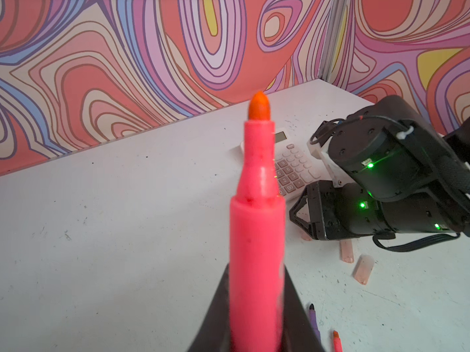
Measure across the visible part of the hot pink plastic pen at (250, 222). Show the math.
Real size ≈ 1.4 cm
Opposite edges: (230, 222), (284, 223)
Apparent size = √((284 − 230)² + (223 − 222)²) = 54 px
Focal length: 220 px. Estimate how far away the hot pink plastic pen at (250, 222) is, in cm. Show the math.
Distance = focal length × real size / apparent size = 220 × 1.4 / 54 = 5.7 cm
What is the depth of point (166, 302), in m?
0.27
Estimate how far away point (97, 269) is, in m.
0.30
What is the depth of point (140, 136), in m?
0.53
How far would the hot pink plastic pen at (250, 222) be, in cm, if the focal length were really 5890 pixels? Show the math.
Distance = focal length × real size / apparent size = 5890 × 1.4 / 54 = 152.7 cm
